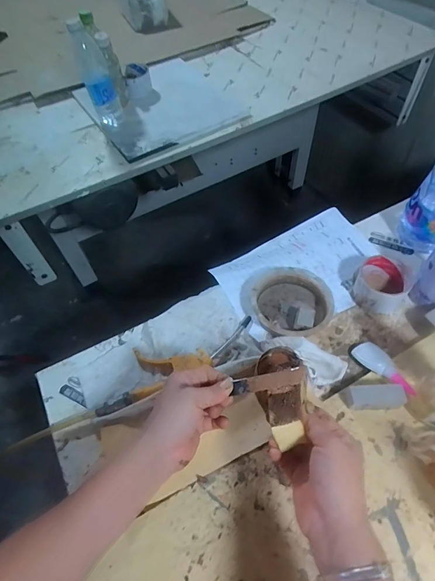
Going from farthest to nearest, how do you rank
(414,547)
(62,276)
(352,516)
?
(62,276) → (414,547) → (352,516)

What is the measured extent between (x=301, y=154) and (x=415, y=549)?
63.86 inches

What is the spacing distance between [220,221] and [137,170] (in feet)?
3.286

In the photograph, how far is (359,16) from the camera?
1205mm

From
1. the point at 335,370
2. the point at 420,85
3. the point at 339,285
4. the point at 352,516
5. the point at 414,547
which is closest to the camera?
the point at 352,516

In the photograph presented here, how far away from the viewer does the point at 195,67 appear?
1019 mm

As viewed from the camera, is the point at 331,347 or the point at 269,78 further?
the point at 269,78

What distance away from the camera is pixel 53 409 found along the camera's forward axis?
0.532 meters

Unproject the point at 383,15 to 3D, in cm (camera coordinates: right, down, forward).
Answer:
(55.6, -92.0, 119.5)

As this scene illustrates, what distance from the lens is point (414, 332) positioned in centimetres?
57.0

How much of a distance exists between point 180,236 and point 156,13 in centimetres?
82.5

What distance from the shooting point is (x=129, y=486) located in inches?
13.36

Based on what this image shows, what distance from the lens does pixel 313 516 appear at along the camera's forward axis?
0.303 metres

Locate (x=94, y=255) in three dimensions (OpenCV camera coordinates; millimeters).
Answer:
(-495, -142, 1432)

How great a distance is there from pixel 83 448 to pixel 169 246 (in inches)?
48.34

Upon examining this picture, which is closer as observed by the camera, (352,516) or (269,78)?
(352,516)

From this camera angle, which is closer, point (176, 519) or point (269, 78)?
point (176, 519)

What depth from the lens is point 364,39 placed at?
110.5cm

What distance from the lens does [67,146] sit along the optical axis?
2.695ft

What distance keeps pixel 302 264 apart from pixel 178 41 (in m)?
0.922

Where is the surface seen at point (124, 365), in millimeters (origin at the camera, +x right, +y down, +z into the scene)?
(-145, 117, 556)

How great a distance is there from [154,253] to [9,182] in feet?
2.859

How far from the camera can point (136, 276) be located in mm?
1600
